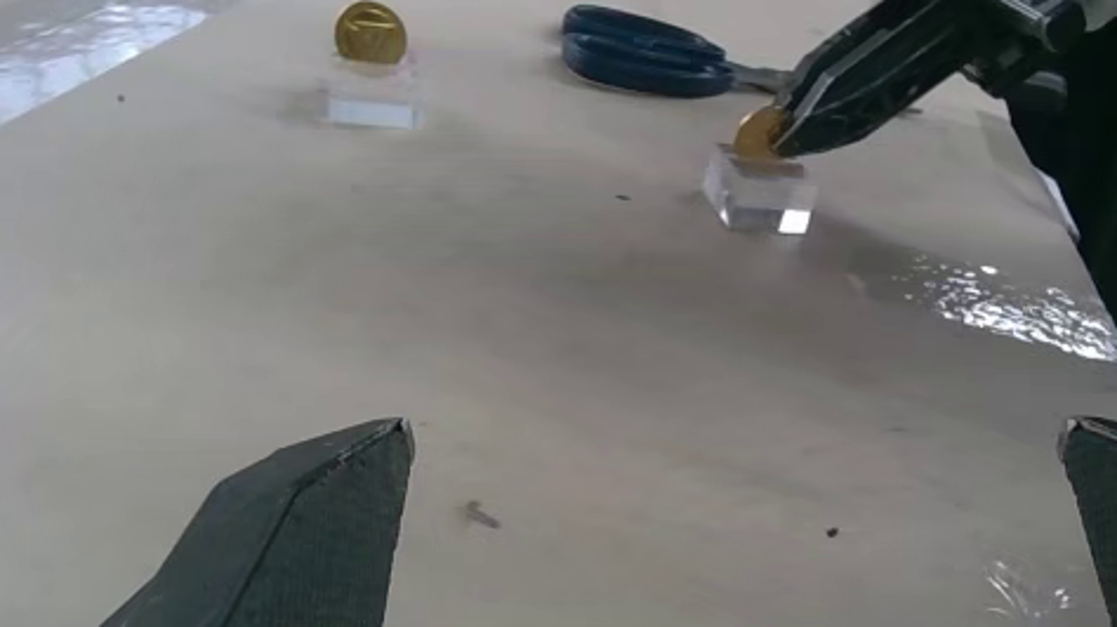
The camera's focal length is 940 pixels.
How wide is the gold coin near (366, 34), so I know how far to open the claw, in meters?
0.022m

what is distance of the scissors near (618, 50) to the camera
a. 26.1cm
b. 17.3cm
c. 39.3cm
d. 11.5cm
c.

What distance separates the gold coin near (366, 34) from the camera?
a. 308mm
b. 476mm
a.

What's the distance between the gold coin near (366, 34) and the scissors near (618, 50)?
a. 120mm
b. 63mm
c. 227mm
a.

